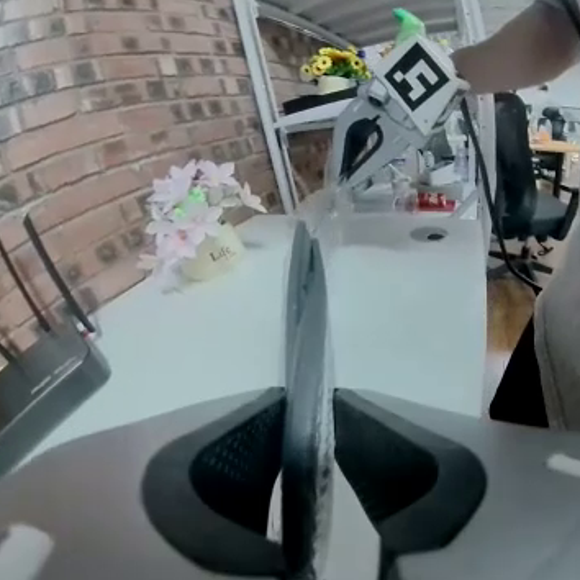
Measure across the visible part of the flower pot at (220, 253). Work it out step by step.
Real size ≈ 11.4 cm
Opposite edges: (193, 279), (237, 235)
Size in the image = √((237 − 193)² + (279 − 235)²) = 62 px
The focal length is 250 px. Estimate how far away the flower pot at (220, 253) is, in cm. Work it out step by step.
Distance from the camera = focal length × real size ÷ size in the image = 250 × 11.4 ÷ 62 = 46.0 cm
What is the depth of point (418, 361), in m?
0.20
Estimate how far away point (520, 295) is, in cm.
118.2
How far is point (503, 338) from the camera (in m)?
0.98
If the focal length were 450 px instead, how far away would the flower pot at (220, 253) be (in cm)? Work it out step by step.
Distance from the camera = focal length × real size ÷ size in the image = 450 × 11.4 ÷ 62 = 82.7 cm
